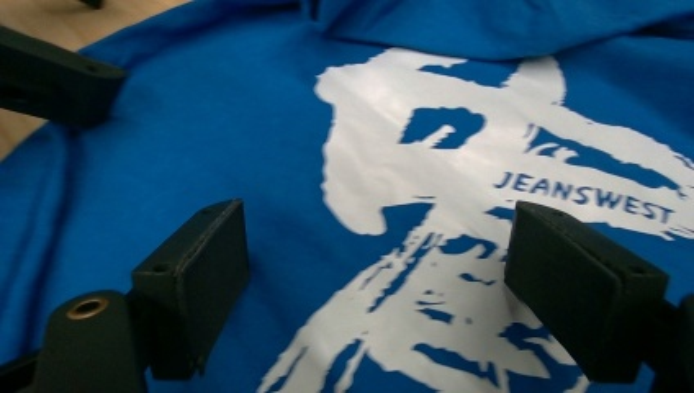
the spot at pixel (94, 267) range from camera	8.6cm
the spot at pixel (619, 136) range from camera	13.4cm
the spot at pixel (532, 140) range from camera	13.2cm
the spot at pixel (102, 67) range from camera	11.1cm
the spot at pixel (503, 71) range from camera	14.9cm
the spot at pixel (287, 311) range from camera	8.8cm
